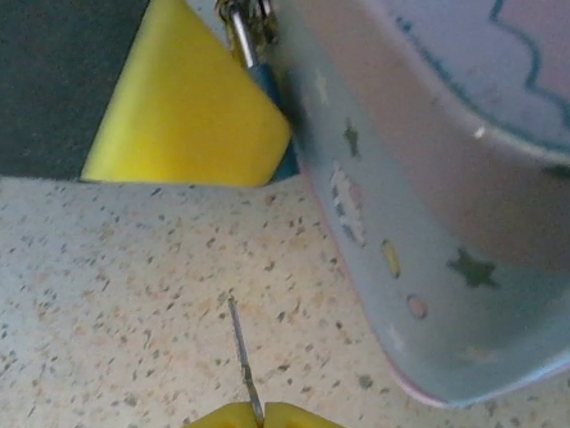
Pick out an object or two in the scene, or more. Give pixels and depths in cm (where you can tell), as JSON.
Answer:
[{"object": "padlock", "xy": [250, 34], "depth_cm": 11.4}, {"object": "tin", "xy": [458, 122]}, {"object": "key", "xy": [243, 355], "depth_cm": 14.5}]

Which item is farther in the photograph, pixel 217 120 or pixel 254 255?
pixel 254 255

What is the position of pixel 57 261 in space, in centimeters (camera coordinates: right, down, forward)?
(-8.7, 1.8, 18.5)

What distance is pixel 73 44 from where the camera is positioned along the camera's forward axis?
0.264ft

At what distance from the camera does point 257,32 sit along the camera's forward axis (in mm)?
113

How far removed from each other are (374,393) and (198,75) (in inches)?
3.56

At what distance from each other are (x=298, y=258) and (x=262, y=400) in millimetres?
44

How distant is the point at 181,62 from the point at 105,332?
109 mm

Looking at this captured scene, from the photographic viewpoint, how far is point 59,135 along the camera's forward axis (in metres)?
0.083

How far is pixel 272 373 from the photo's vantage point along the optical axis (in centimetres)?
13.9

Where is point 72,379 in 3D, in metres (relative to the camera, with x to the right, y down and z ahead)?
(-0.069, 0.054, 0.156)

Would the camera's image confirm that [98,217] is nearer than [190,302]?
No

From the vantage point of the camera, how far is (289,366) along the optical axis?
139 millimetres

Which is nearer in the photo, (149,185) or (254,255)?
(254,255)

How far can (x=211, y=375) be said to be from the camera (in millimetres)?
144

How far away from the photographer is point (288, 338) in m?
0.144

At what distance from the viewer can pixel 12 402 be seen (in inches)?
6.20
